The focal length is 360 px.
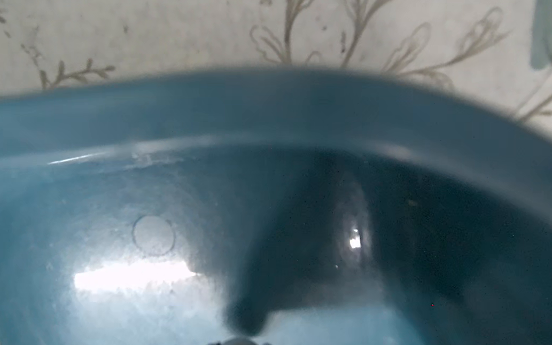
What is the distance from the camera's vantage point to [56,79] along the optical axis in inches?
3.54

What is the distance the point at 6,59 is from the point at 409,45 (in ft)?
0.339

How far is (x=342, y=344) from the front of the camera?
4.44 inches

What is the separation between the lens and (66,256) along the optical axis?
102mm

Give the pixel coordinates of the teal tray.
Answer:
[246, 116]

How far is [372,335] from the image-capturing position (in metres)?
0.111

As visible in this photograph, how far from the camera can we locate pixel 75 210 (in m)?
0.098

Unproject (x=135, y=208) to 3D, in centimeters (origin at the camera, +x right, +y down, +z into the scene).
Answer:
(-4.0, 0.9, 9.8)

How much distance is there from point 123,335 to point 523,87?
130 mm

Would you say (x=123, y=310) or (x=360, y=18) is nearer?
(x=360, y=18)

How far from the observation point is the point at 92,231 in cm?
10.0

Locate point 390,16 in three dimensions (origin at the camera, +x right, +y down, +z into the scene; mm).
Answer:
(27, -35, 88)

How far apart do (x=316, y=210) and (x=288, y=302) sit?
29mm

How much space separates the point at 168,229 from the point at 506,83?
94 millimetres

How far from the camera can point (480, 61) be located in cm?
9.2

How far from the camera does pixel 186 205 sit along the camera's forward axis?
9.8cm
